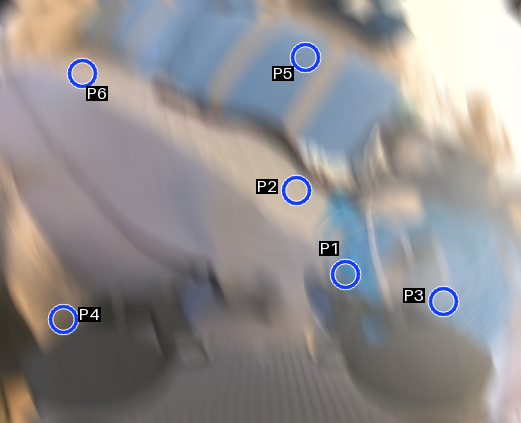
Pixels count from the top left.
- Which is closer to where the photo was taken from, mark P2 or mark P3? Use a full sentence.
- In the depth comparison of mark P2 and mark P3, the closer one is mark P3.
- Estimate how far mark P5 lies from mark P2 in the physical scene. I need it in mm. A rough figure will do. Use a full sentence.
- The 3D distance between mark P2 and mark P5 comes to 367 mm.
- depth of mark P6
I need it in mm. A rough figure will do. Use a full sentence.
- Along the camera's viewing axis, mark P6 is 464 mm out.
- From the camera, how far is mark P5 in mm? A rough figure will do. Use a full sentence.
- Relative to the camera, mark P5 sits at a depth of 510 mm.
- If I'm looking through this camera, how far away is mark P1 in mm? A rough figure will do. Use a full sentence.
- Looking through the camera, mark P1 is about 319 mm away.
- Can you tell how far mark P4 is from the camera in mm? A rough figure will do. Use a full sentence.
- Mark P4 appears at a camera distance of 146 mm.
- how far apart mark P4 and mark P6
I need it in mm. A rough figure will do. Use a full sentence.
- A straight line from mark P4 to mark P6 would be 697 mm long.
